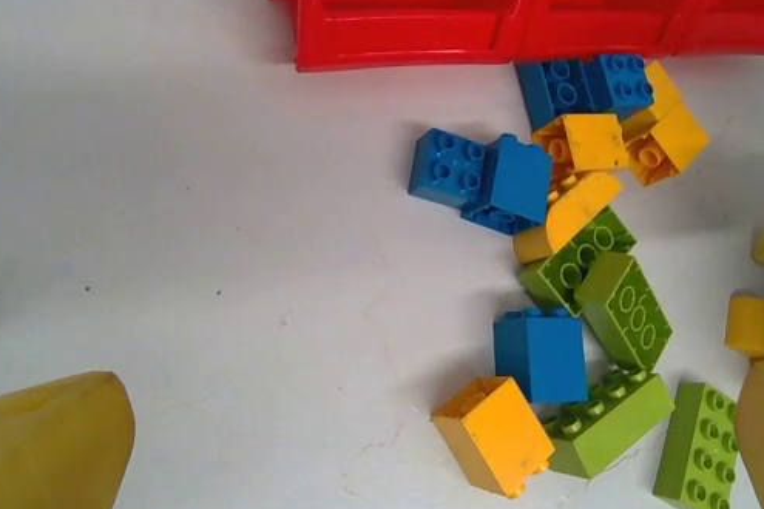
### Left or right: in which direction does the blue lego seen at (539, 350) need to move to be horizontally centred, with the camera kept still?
left

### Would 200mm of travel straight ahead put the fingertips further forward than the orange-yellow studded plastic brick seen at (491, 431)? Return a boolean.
True

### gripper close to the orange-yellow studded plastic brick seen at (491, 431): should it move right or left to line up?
right

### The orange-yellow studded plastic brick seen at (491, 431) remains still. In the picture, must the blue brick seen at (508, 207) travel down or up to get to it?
down

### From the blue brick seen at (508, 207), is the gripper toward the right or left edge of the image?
left

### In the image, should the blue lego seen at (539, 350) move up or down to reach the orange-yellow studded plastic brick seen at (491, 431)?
down

